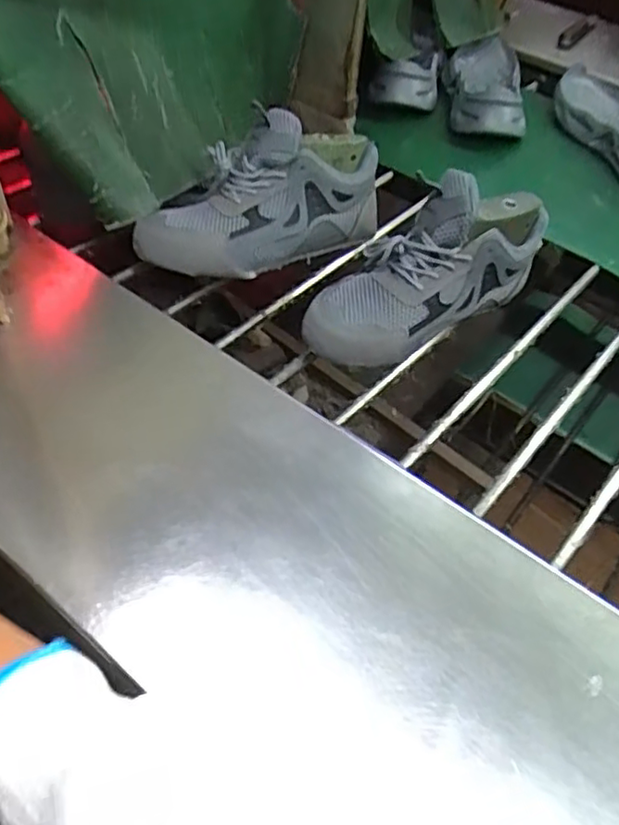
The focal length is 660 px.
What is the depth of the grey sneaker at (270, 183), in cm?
66.2
